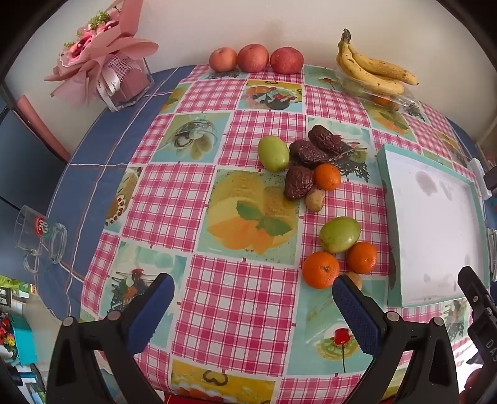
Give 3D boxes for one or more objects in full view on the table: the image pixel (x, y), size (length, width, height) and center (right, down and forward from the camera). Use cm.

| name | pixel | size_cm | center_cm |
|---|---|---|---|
| orange fruit | [361, 258] | [3.3, 3.3, 2.8] | [12.1, 6.0, 17.6] |
| orange fruit | [327, 177] | [3.2, 2.9, 2.7] | [9.6, -2.8, 22.1] |
| dried red date | [299, 179] | [3.8, 3.1, 2.7] | [5.8, -2.0, 22.0] |
| green jujube fruit | [273, 153] | [4.2, 3.6, 3.4] | [3.1, -5.6, 23.6] |

